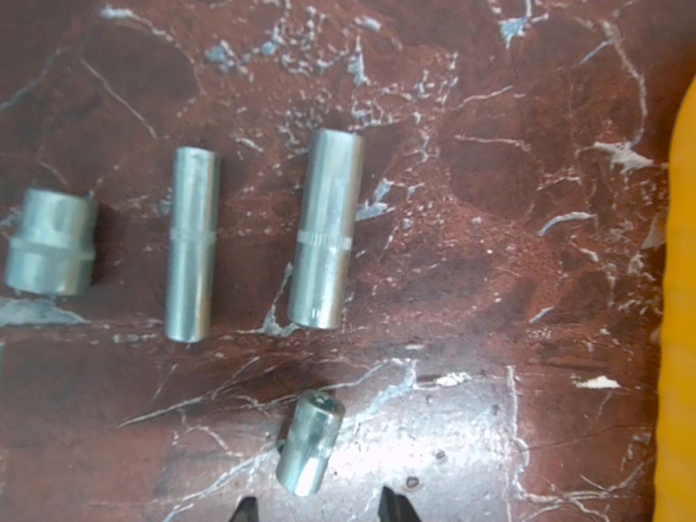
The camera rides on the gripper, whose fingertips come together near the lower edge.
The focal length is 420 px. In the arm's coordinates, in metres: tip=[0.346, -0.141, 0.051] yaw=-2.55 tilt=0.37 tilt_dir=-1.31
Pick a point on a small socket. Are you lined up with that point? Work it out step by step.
Small socket: pixel (309, 451)
Where the gripper would land: (312, 459)
Gap right in the image ≈ -0.001 m
Gap up in the image ≈ 0.003 m
Image right, in the arm's axes = (cos(yaw), sin(yaw)) = (cos(-2.55), sin(-2.55)) = (-0.830, -0.558)
Image up, in the arm's axes = (-sin(yaw), cos(yaw)) = (0.558, -0.830)
Move = gap right × image right + gap up × image up = -0.001 × (-0.830, -0.558) + 0.003 × (0.558, -0.830) = (0.003, -0.002) m
Target = tip + move = (0.346, -0.141) + (0.003, -0.002) = (0.349, -0.143) m
Length of the move = √(0.003² + (-0.002)²) = 0.004 m
Lined up (within 0.02 m)? 0.004 < 0.02, so yes
